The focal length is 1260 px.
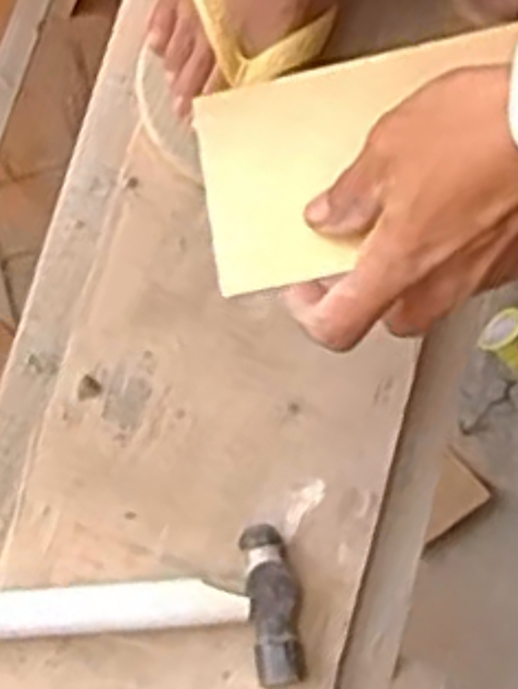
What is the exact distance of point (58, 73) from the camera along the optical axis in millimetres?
1846

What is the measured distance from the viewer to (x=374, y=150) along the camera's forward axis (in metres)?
0.494

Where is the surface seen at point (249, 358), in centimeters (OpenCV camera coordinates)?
(-0.6, 0.9, 75.5)

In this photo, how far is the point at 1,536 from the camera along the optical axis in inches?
27.84

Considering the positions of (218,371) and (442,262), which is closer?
(442,262)

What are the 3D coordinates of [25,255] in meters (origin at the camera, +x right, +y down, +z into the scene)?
(-0.334, -0.126, 1.792)

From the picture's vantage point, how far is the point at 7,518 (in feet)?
2.329

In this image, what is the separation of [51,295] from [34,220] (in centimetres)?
107.7

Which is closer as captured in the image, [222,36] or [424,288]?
[424,288]

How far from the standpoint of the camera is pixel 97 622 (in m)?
0.690

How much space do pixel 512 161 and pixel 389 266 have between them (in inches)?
2.37

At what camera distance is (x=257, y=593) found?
697 mm

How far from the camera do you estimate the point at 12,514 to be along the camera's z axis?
0.710 meters

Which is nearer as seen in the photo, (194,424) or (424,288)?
(424,288)

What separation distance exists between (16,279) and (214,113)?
1256mm

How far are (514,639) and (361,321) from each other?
1.394 m

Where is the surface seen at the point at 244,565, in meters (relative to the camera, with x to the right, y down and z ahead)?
(-0.008, 0.127, 0.717)

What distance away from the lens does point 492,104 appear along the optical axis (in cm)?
45.3

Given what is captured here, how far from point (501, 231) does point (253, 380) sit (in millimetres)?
295

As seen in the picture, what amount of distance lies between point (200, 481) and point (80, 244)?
164 mm

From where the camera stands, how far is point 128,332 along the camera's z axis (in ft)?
2.457
